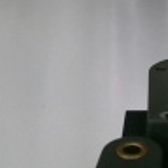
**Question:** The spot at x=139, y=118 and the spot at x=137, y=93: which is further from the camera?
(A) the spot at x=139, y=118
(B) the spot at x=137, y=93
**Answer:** B

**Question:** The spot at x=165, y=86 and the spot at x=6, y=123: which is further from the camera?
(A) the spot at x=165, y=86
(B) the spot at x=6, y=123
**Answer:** B

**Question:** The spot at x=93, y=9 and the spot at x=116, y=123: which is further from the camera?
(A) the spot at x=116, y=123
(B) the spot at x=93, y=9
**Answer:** B

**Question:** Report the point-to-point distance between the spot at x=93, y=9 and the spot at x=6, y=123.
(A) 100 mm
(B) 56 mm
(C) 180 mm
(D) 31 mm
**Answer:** A

